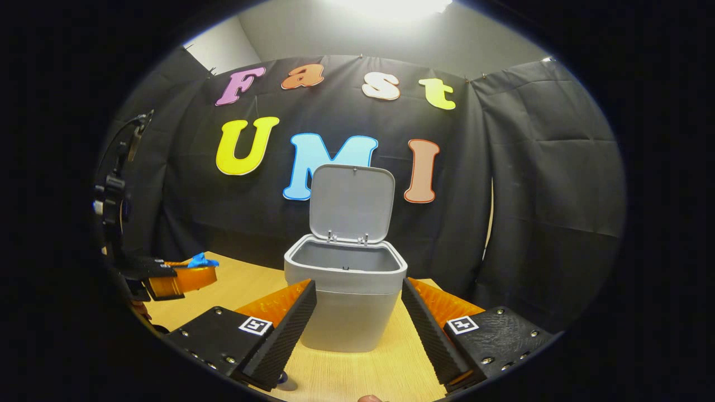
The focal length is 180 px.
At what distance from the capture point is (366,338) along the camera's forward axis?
10.27 inches

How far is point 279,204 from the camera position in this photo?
63.5cm

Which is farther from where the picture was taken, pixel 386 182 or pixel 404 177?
pixel 404 177

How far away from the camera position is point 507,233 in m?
0.55

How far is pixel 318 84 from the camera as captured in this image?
625 mm

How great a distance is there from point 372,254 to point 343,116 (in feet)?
1.95

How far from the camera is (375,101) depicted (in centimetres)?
64.9

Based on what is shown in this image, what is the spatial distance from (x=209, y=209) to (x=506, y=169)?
4.368ft

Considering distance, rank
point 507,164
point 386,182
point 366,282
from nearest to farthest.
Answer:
point 366,282
point 386,182
point 507,164

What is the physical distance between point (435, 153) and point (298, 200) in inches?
23.66

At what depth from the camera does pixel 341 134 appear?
637 mm

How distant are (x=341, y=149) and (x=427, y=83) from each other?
2.063 ft

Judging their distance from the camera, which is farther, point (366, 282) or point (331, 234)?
point (331, 234)

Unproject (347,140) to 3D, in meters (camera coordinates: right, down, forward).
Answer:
(-0.046, -0.280, 0.629)

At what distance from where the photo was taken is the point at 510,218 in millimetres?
545

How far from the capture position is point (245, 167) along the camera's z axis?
598mm

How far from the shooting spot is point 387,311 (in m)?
0.25

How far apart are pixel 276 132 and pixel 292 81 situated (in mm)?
344

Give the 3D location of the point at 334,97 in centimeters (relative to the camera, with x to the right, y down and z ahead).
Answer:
(-10.8, -52.9, 63.3)

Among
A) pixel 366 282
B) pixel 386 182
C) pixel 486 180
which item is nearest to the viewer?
pixel 366 282

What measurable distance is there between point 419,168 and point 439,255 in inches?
17.46

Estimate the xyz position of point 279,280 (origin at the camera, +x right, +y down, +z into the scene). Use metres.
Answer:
(-0.293, 0.304, 0.546)

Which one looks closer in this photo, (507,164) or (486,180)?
(507,164)
